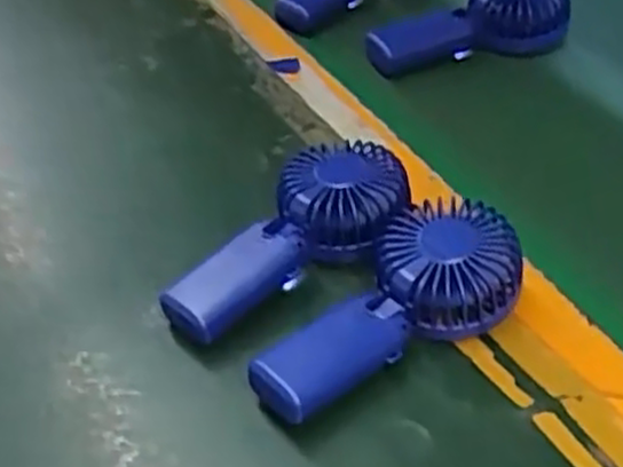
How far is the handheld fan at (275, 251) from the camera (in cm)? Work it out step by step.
Opposite edges: (383, 147), (194, 345)
Real span: about 17.5 cm
Apparent span = sqrt((383 - 194)^2 + (345 - 147)^2) = 274 px
Focal length: about 850 px
Distance = focal length * real span / apparent span = 850 * 17.5 / 274 = 54.3 cm
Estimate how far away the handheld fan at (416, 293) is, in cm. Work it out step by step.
Opposite edges: (247, 371), (516, 235)
Real span: about 17.7 cm
Apparent span = sqrt((516 - 247)^2 + (371 - 235)^2) = 301 px
Distance = focal length * real span / apparent span = 850 * 17.7 / 301 = 50.0 cm
